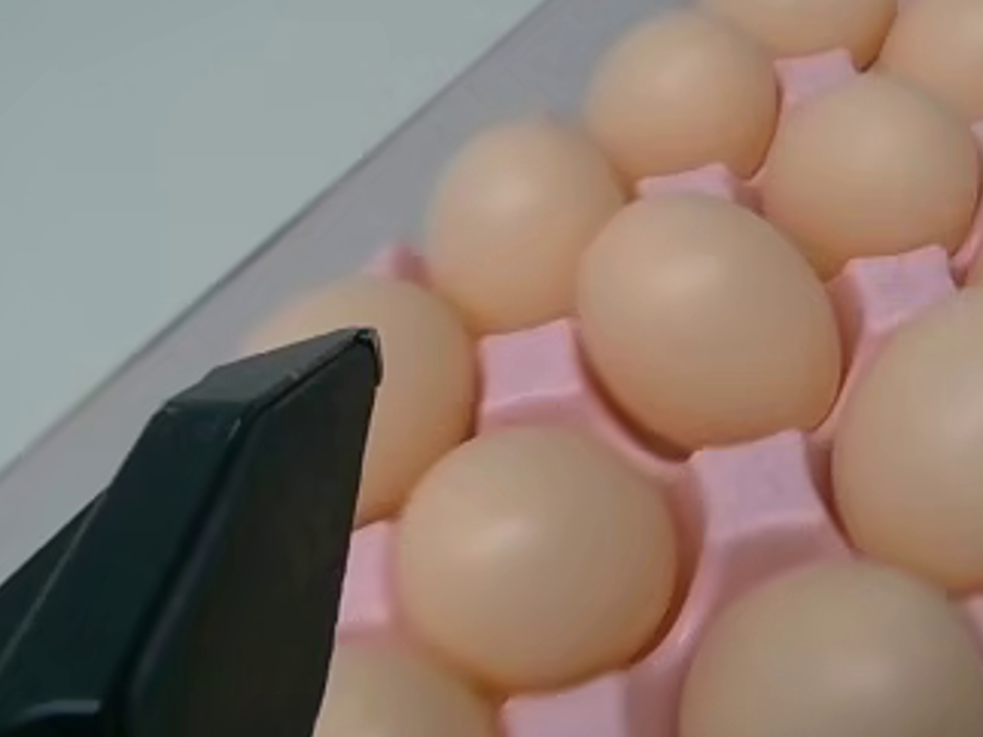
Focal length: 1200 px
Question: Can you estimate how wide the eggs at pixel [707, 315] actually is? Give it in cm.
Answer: 4.0 centimeters.

